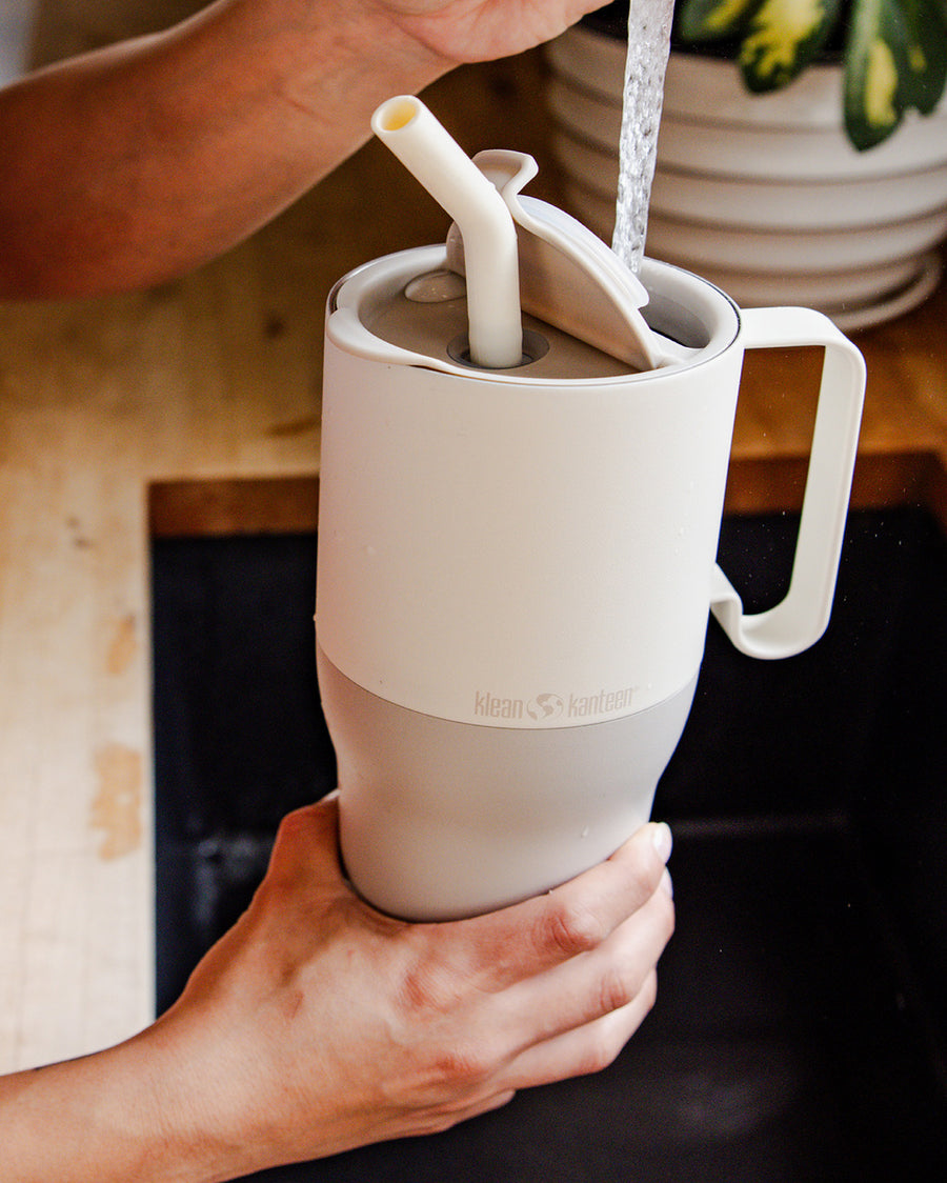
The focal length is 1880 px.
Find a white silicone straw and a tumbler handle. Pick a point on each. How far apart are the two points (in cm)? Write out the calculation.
White silicone straw: at (470, 220), depth ≈ 42.5 cm
Tumbler handle: at (817, 497), depth ≈ 49.4 cm
Offset across the image ≈ 10.8 cm
Depth offset = 49.4 - 42.5 = 6.9 cm
Straight-line distance = √(offset across the image² + depth offset²) = √(10.8² + 6.9²) = 12.8 cm
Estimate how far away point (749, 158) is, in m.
0.600
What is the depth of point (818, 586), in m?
0.508
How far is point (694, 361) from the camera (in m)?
0.424
